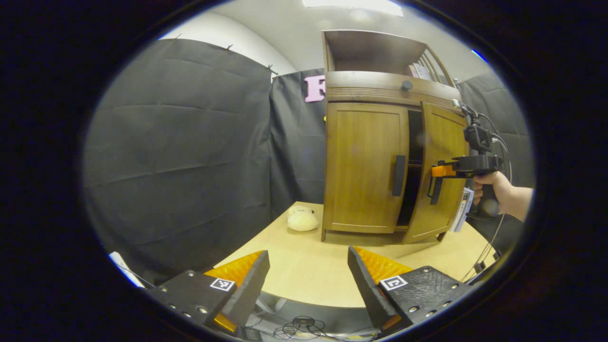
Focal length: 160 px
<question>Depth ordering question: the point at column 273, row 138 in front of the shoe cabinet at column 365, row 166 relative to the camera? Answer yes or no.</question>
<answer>No</answer>
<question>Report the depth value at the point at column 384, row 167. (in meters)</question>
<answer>0.377</answer>
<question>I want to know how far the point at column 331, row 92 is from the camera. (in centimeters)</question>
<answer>37.7</answer>
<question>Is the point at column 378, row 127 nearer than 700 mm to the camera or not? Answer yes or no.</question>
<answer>Yes</answer>
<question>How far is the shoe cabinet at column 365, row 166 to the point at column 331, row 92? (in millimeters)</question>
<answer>259</answer>
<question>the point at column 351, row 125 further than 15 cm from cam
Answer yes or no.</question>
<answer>Yes</answer>
